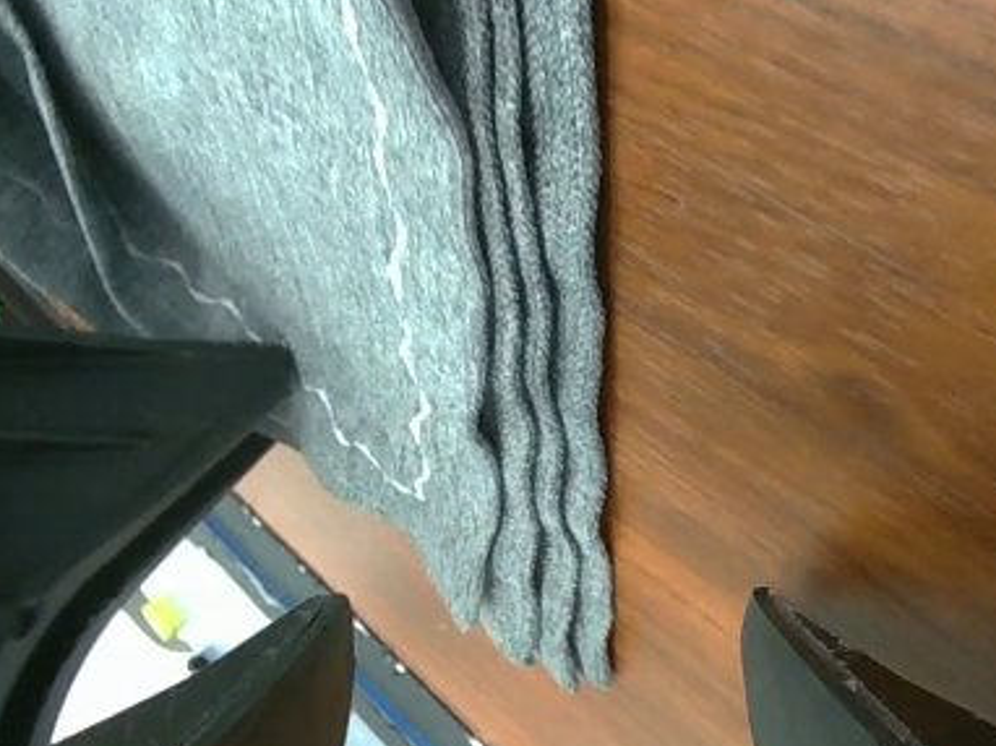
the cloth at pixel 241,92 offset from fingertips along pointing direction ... 7.8 cm
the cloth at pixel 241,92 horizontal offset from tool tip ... Left: 5.1 cm
